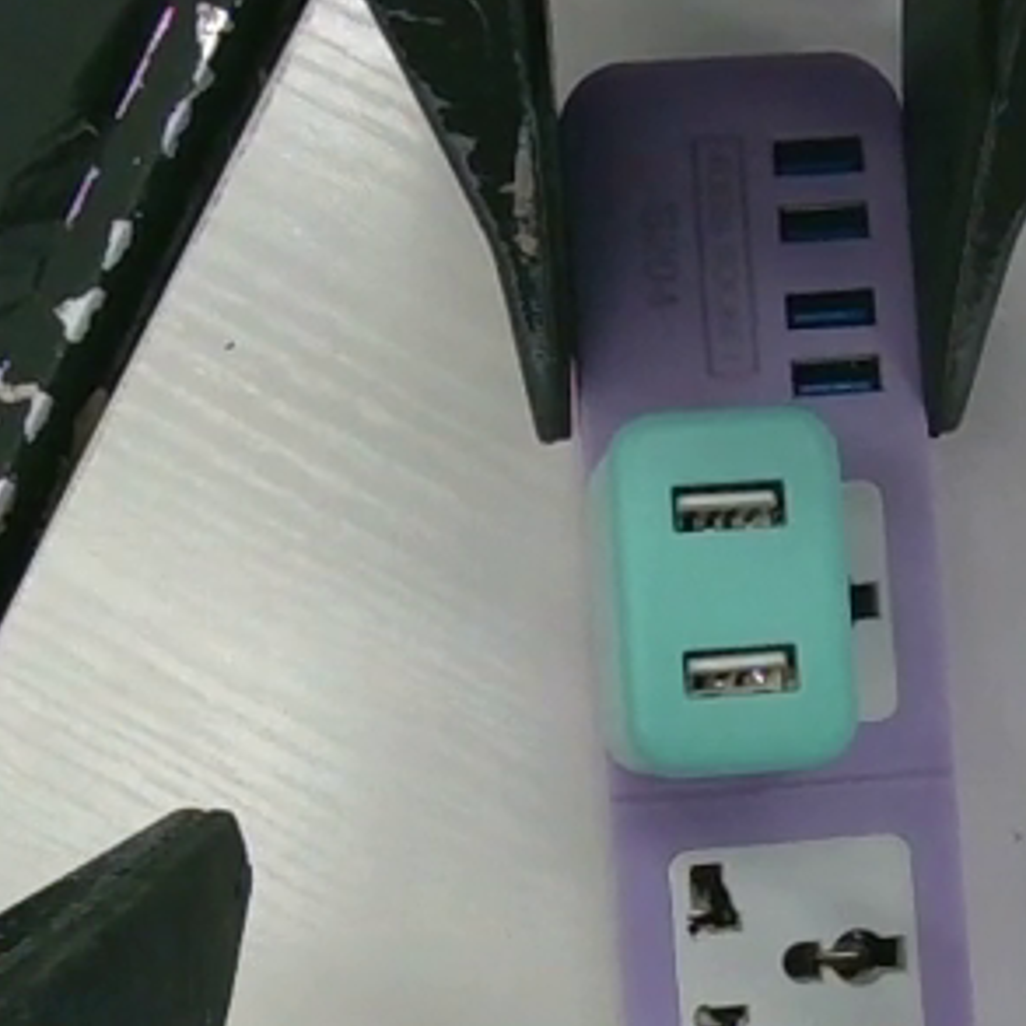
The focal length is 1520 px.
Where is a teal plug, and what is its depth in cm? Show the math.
Location: (723, 572)
Edge pixels: (715, 412), (732, 776)
Span in the image = sqrt((732 - 715)^2 + (776 - 412)^2) = 364 px
Actual span: about 4.0 cm
Depth = focal length * actual span / span in the image = 1520 * 4.0 / 364 = 16.7 cm
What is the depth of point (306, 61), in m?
0.238
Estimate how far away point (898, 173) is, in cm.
21.2
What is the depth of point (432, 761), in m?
0.242
